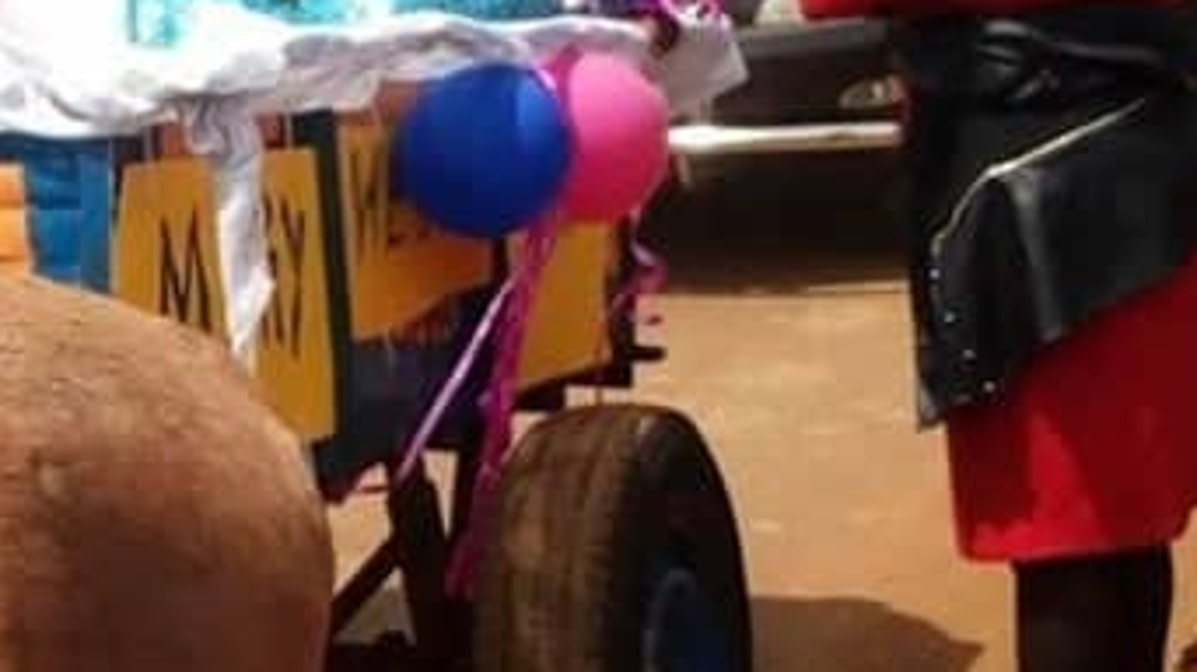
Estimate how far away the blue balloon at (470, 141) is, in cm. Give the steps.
Edge pixels: (390, 151), (572, 151)
Real size ≈ 28.9 cm
Size in pixels = 572 - 390 = 182 px
Focal length ≈ 2840 px
Distance = focal length × real size / size in pixels = 2840 × 28.9 / 182 = 451.0 cm
